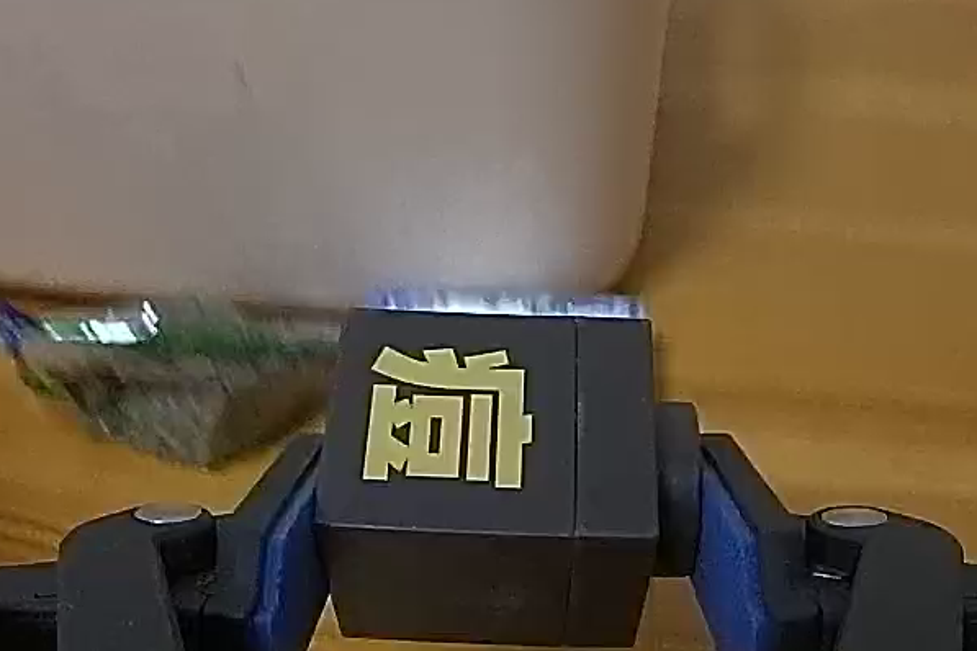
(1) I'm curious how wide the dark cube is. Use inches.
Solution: 1.3 inches.
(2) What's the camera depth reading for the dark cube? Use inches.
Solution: 4.7 inches.
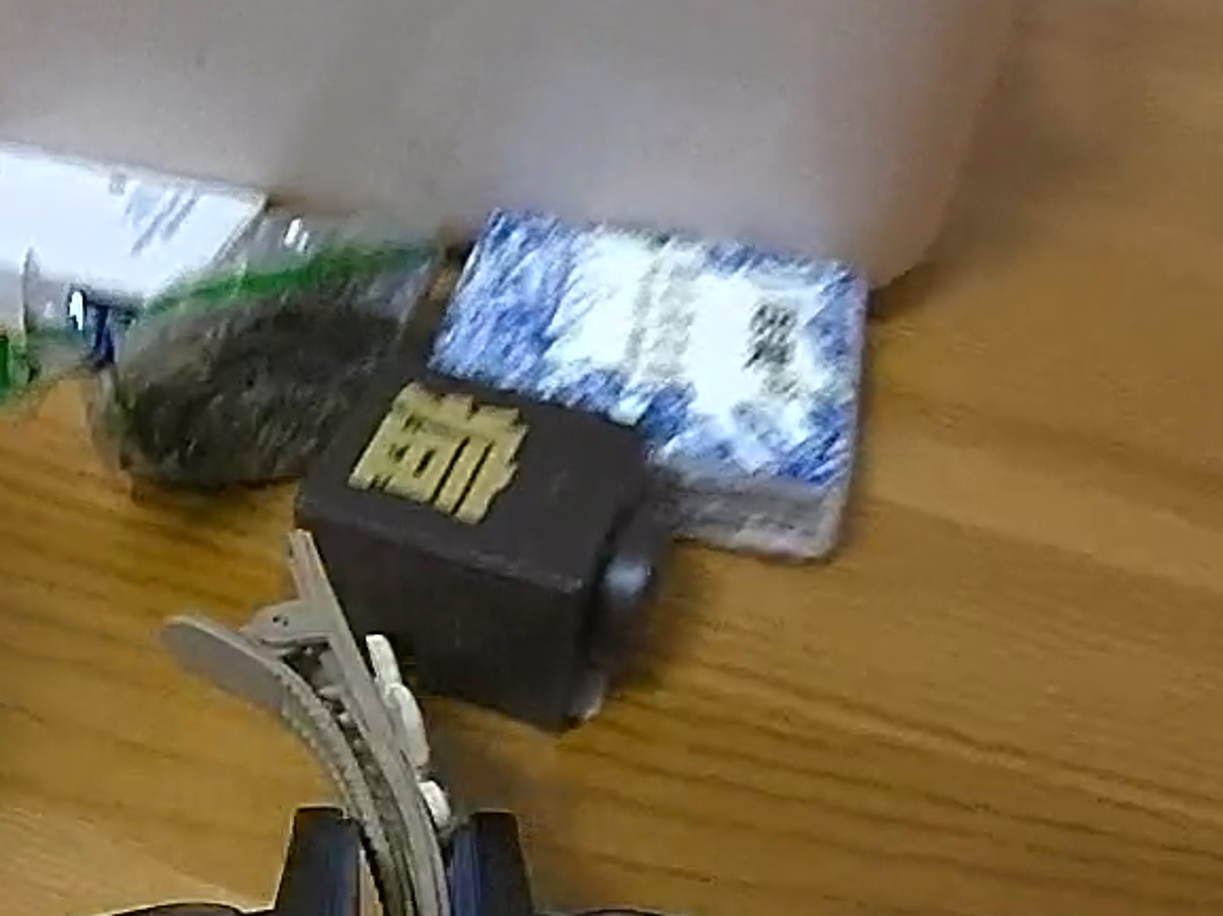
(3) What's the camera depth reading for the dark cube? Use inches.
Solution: 7.5 inches.
